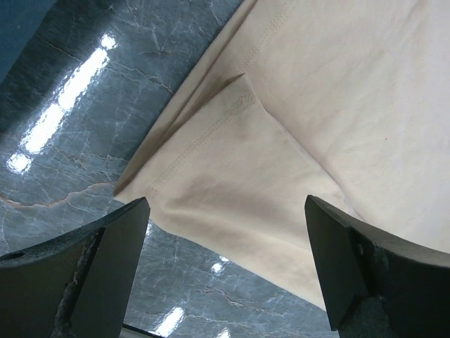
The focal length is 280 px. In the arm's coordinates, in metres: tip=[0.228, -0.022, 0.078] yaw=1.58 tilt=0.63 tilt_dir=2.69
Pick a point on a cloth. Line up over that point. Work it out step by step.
Cloth: pixel (316, 98)
Going straight down, the gripper lands at: (199, 167)
Gap right in the picture ≈ 0.098 m
Gap up in the picture ≈ 0.049 m
Picture right, in the arm's axes = (cos(yaw), sin(yaw)) = (cos(1.58), sin(1.58)) = (-0.009, 1.000)
Picture up, in the arm's axes = (-sin(yaw), cos(yaw)) = (-1.000, -0.009)
Move = gap right × picture right + gap up × picture up = 0.098 × (-0.009, 1.000) + 0.049 × (-1.000, -0.009) = (-0.050, 0.098) m
New position = tip + move = (0.228, -0.022) + (-0.050, 0.098) = (0.178, 0.076) m
Length of the move = √((-0.050)² + 0.098²) = 0.110 m
Already lined up (within 0.02 m)? 0.110 ≥ 0.02, so no
